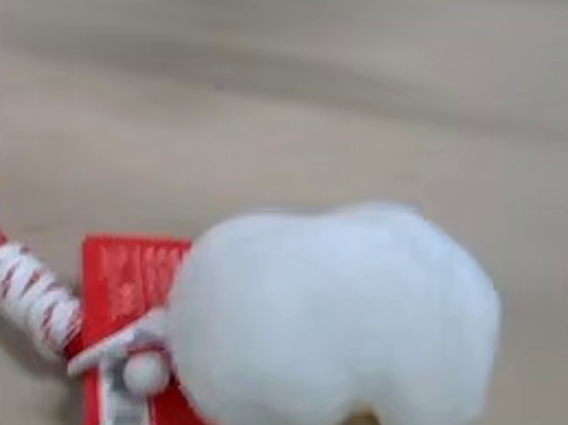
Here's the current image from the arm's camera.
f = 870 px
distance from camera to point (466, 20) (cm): 34.2
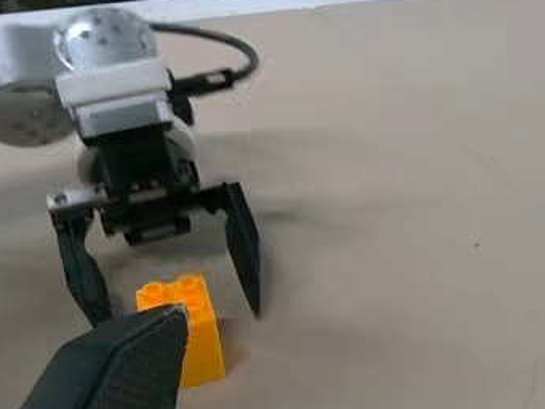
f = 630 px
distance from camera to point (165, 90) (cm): 30.9
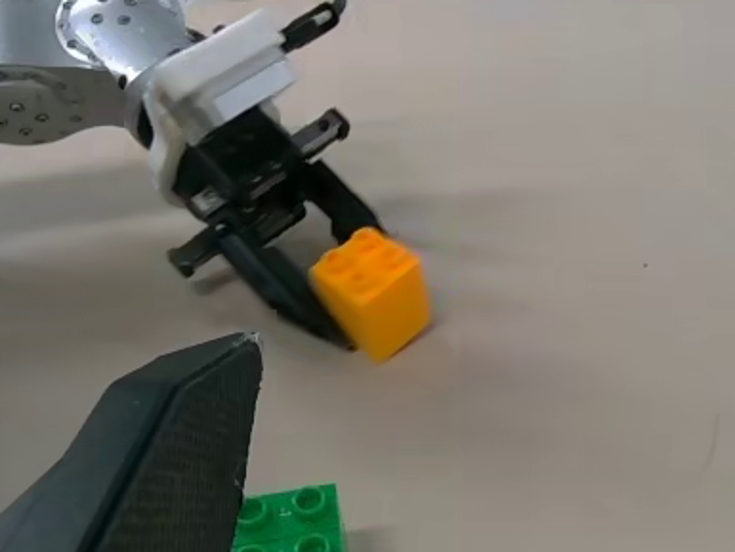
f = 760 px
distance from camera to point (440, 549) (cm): 23.2
